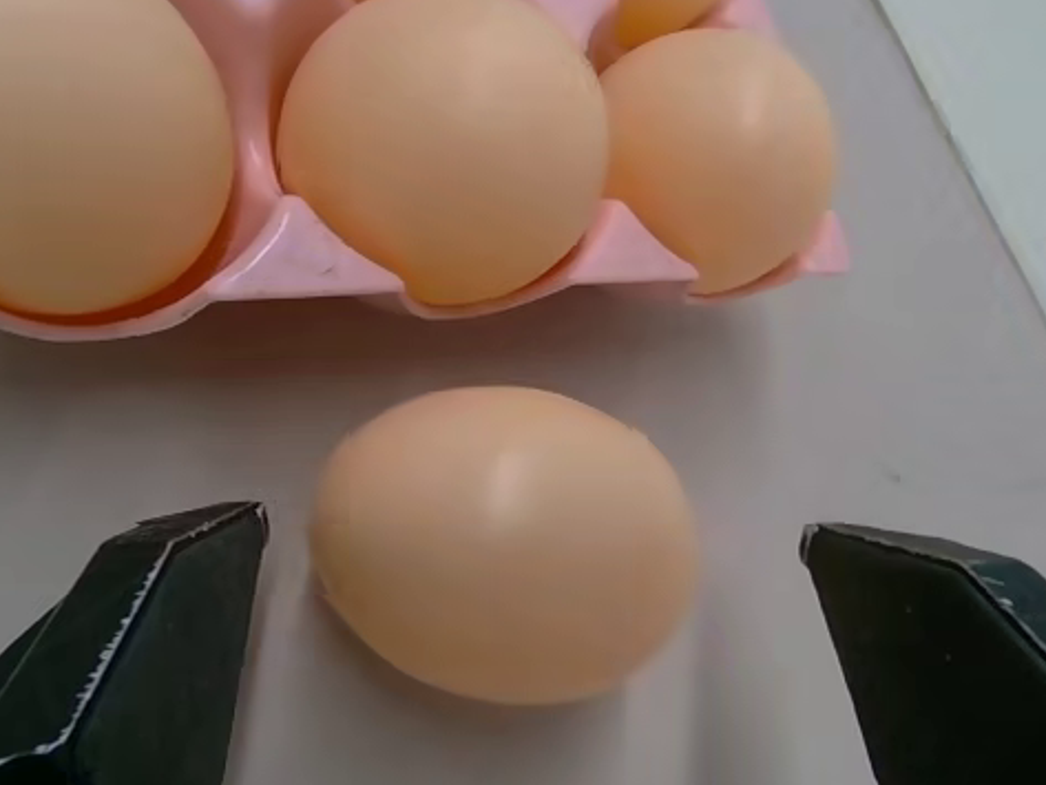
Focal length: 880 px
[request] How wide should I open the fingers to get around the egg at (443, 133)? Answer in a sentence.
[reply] It measures about 39mm.
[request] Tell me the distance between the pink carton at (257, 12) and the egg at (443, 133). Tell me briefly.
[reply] About 31mm.
